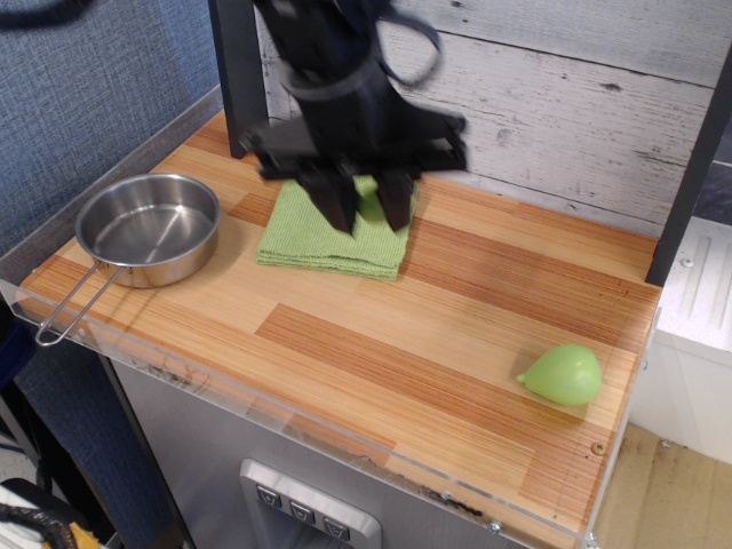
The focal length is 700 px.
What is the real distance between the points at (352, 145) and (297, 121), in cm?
3.5
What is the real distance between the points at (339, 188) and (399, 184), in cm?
3.6
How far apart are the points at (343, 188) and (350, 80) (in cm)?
8.9
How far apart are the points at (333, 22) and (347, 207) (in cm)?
12.1
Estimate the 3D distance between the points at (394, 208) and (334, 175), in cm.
3.3
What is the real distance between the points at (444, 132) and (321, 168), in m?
0.061
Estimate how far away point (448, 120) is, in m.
0.303
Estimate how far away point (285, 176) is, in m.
0.338
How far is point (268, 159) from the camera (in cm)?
33.2
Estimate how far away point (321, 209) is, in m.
0.343
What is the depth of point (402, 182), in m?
0.316
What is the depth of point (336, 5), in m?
0.232
